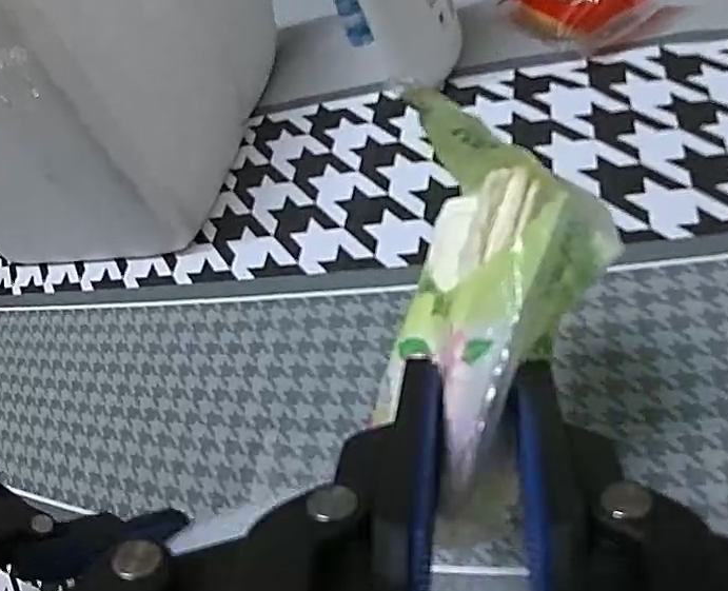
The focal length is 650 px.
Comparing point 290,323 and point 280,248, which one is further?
point 280,248

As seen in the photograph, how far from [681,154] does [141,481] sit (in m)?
0.247

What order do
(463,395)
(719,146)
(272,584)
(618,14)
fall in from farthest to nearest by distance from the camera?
(618,14)
(719,146)
(463,395)
(272,584)

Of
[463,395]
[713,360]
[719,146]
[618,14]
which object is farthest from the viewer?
[618,14]

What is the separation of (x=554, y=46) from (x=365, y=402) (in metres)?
0.197

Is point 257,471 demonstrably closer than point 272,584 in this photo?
No

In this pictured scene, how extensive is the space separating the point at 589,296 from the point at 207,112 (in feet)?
0.685

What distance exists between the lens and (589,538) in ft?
0.246

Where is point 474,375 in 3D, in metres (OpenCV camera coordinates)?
(0.020, 0.015, 0.114)

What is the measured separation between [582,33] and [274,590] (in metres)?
0.272

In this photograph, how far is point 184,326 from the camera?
277mm

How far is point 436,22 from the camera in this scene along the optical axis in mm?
283

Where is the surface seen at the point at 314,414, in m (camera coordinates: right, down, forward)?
(-0.018, 0.042, 0.225)

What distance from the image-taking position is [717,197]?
0.678ft

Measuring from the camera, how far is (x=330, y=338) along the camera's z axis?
0.793ft

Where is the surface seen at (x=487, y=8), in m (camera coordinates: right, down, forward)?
(0.066, -0.161, 0.334)

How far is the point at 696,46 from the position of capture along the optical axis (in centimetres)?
25.4

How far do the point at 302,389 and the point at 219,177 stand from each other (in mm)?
138

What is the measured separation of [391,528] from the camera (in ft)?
0.263

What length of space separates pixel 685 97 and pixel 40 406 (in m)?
0.330

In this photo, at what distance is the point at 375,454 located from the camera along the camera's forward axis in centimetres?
9.3

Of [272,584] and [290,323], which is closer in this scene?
[272,584]

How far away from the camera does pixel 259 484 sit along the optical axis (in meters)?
0.217
